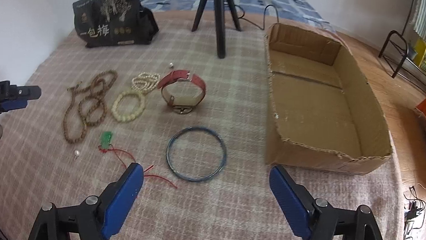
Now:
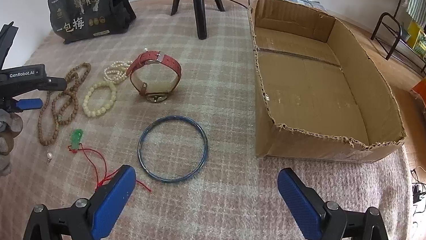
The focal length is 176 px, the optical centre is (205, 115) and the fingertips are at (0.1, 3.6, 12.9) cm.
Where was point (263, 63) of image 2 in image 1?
[274, 85]
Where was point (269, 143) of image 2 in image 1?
[276, 153]
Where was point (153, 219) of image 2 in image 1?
[177, 211]
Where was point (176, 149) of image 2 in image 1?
[199, 155]
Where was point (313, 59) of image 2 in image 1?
[318, 82]
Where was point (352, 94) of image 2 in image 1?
[350, 114]
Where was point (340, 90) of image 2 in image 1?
[340, 110]
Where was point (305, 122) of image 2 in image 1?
[306, 137]
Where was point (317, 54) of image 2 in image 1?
[322, 78]
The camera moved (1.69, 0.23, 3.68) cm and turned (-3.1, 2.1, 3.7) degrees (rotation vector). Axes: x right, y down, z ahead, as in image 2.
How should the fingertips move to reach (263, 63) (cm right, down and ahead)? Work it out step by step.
Same point in image 1: (274, 85)
Lens distortion: small
Corrected for the turn = (274, 85) rotated by (3.1, -2.1, -3.7) degrees = (265, 71)
Shift in y = 71 - 63 = 8 px, too small to triangulate
Depth by eye ≈ 22.3 cm
Right of the camera ≈ 8.0 cm
Down from the camera ≈ -7.2 cm
Offset = (right, down, depth) - fingertips = (8.0, -7.2, 22.3) - (0.1, 3.6, 12.9) = (7.9, -10.8, 9.4) cm
Would closing now pinch that exact spot? no
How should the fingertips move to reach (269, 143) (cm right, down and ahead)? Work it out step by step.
Same point in image 1: (276, 153)
Lens distortion: small
Corrected for the turn = (276, 153) rotated by (3.1, -2.1, -3.7) degrees = (270, 138)
Shift in y = 138 - 143 = -5 px, too small to triangulate
Depth by eye ≈ 11.9 cm
Right of the camera ≈ 4.7 cm
Down from the camera ≈ 2.0 cm
Offset = (right, down, depth) - fingertips = (4.7, 2.0, 11.9) - (0.1, 3.6, 12.9) = (4.6, -1.6, -1.0) cm
Would closing now pinch that exact spot? no
